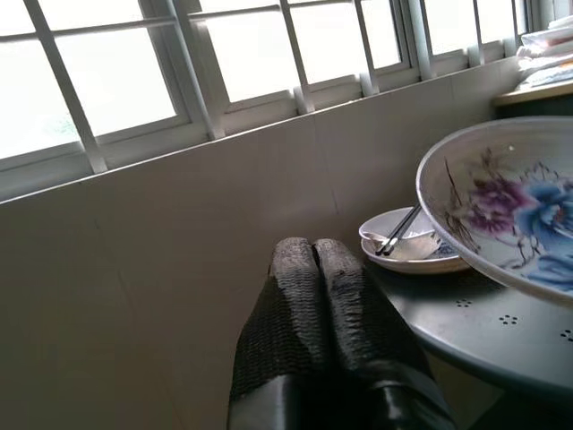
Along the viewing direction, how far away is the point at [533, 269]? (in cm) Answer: 21.4 cm
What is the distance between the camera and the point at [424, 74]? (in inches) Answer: 34.0 in
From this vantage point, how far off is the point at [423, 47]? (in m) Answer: 0.847 m
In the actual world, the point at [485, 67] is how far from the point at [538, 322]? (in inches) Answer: 28.4 in
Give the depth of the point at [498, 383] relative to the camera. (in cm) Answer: 30.7 cm
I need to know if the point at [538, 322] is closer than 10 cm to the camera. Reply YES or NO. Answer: NO
